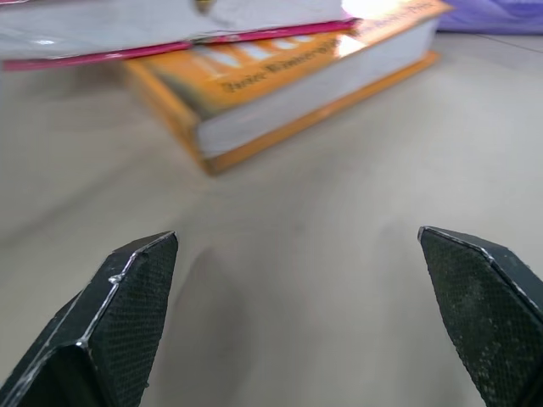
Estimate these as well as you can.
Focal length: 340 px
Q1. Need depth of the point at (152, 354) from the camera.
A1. 7.8 cm

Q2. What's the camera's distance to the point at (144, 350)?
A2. 7.4 cm

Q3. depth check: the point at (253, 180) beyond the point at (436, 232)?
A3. yes

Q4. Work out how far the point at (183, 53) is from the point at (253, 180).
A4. 6.6 cm

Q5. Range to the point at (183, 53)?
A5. 14.9 cm

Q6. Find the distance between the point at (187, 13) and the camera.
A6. 14.1 cm

